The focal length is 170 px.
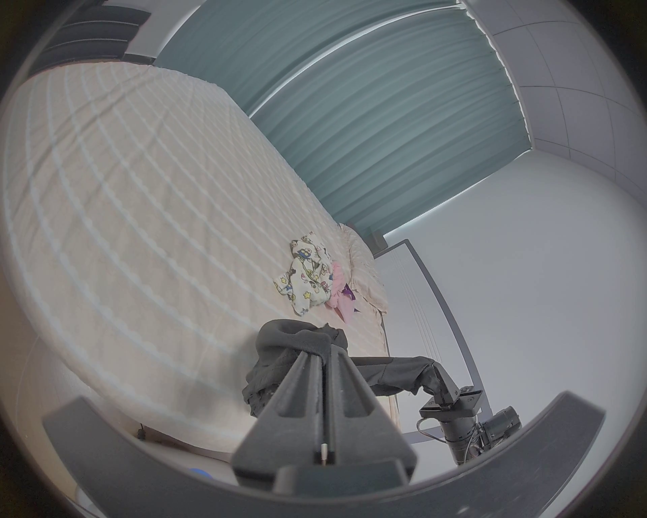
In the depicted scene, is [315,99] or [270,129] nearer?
[315,99]

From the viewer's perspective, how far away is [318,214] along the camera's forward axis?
3.845 feet

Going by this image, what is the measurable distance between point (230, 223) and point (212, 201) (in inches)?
3.32

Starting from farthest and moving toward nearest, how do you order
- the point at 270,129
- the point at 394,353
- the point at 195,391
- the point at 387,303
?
the point at 270,129
the point at 387,303
the point at 394,353
the point at 195,391

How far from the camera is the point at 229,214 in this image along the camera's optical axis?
478 mm

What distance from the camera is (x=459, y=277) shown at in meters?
0.983

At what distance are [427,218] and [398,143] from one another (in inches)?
31.03

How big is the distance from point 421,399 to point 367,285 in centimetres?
71.0

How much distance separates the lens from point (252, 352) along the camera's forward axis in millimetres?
340

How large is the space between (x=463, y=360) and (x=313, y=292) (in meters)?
0.838

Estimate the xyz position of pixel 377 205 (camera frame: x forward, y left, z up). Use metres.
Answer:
(1.739, -0.566, 0.564)

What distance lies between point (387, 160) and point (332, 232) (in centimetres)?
93.2

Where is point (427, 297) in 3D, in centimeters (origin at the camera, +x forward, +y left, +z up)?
(103.3, -69.0, -25.5)

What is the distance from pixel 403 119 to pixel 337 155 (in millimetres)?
688

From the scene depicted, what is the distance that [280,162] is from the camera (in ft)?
3.566

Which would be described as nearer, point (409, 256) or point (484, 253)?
point (484, 253)

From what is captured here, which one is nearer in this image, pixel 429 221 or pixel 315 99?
pixel 315 99

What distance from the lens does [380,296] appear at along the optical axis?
1.131m

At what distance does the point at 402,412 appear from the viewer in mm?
644

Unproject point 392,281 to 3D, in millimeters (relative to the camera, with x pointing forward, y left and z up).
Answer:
(1327, -553, -174)

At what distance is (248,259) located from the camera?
464 millimetres

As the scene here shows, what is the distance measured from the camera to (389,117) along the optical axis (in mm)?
1209

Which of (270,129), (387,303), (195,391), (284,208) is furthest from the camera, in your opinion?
(270,129)
